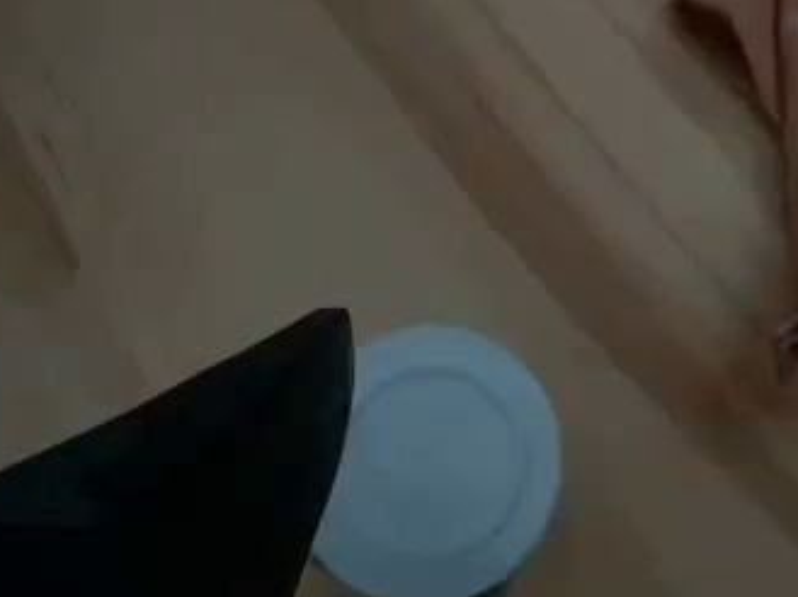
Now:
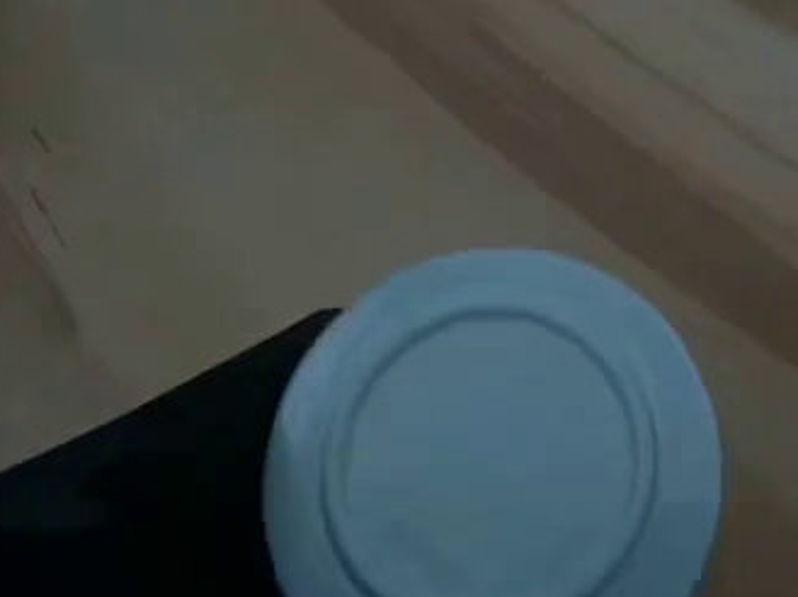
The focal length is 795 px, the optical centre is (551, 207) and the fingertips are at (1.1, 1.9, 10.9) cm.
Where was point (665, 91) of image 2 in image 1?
[598, 158]
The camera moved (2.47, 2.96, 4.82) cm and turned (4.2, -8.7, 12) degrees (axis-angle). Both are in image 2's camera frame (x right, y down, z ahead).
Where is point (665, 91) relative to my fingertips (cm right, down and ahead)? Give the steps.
Match in image 1: (598, 158)
Lens distortion: small
Without the rotation = (598, 158) rotated by (-4.2, 8.7, -12) degrees = (715, 194)
Parallax in y = 194 - 91 = 103 px
Pixels from centre = 194 - 207 = -13 px
Depth = (focal length × move down - pixels from centre × move ahead) / parallax = (795 × 2.96 - (-13) × 4.82) / 103 = (2353.2 - (-62.66)) / 103 = 2415.86 / 103 = 23.5 cm
Right of the camera = (x - centre x) × depth / focal length = (665 - 551) × 23.5 / 795 = 3.4 cm
Down from the camera = (y - centre y) × depth / focal length = (91 - 207) × 23.5 / 795 = -3.4 cm
From the fingertips = (right, down, depth) - fingertips = (3.4, -3.4, 23.5) - (1.1, 1.9, 10.9) = (2.3, -5.3, 12.6) cm
If I closed now, would that point be between the fingertips? no
